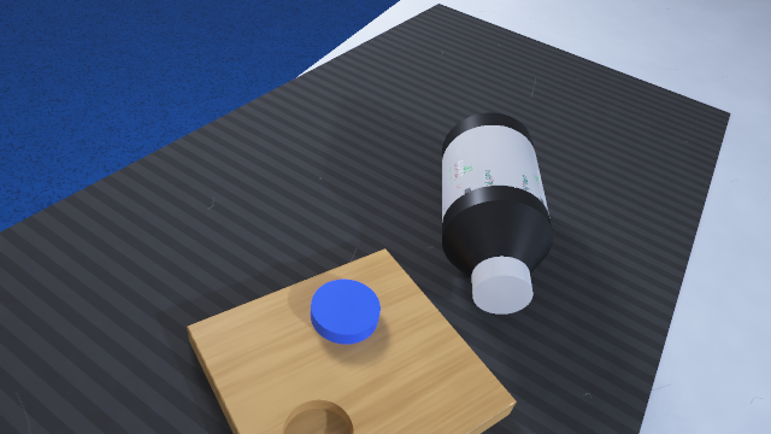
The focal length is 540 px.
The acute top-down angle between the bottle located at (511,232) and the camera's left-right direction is 86°.
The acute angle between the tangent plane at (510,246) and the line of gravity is 55°.
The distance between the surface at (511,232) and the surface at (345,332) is 9.9 centimeters.
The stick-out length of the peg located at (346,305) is 0.8 centimeters.
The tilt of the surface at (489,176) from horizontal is 20°.
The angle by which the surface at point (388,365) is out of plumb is 90°.
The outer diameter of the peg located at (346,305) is 3.5 centimeters.
